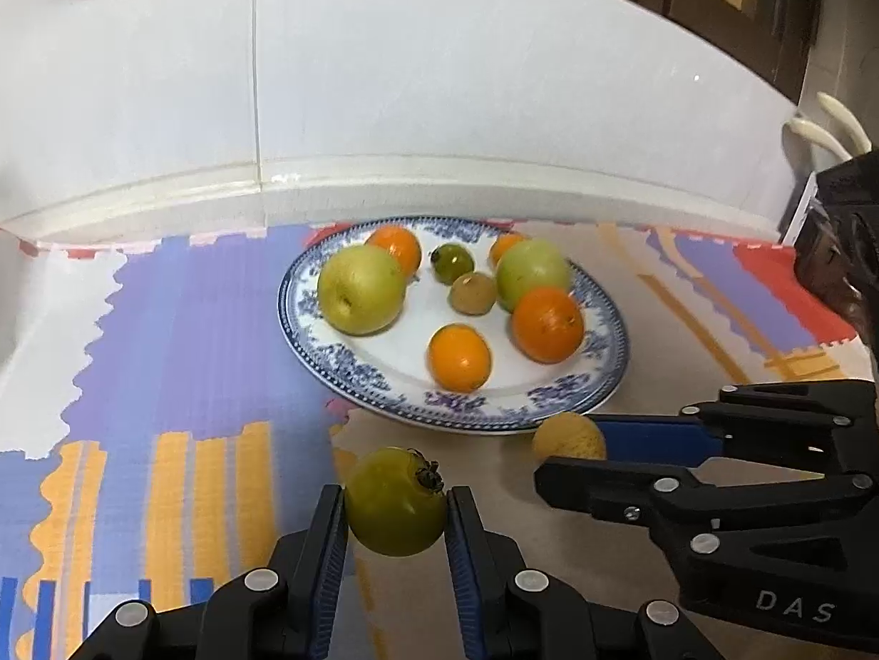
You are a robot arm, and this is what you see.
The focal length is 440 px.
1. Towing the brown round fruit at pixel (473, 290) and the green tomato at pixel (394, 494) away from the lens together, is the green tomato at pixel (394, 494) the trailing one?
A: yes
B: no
A: yes
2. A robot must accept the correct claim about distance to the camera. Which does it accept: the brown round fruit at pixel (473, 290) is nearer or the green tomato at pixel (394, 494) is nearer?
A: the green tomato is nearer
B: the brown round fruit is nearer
A: the green tomato is nearer
